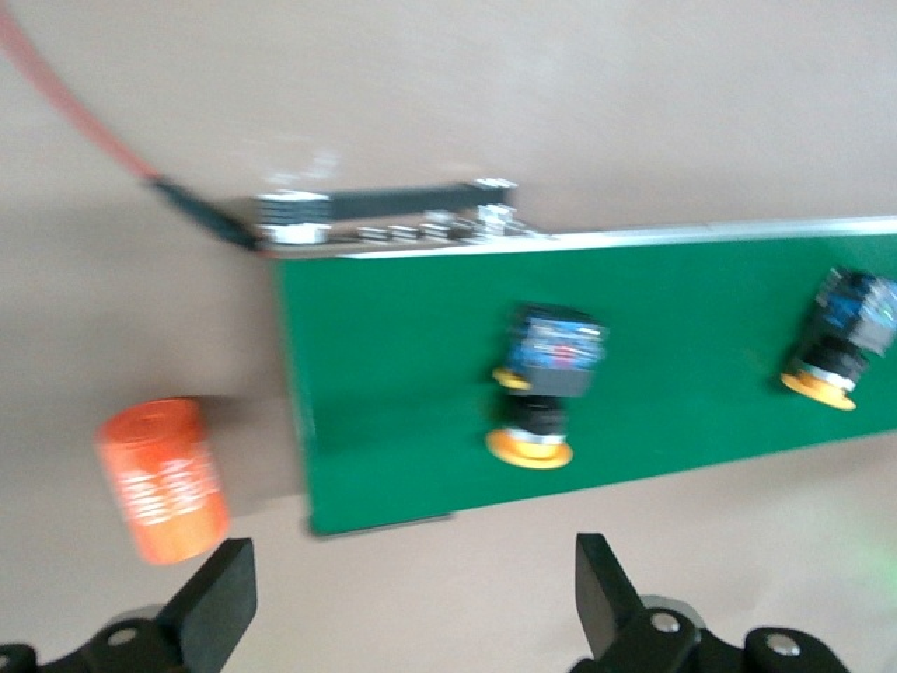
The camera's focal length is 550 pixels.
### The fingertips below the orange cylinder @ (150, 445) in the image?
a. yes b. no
a

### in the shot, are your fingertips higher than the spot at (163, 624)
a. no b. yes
b

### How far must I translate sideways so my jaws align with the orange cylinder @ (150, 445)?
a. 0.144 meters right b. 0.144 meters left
b

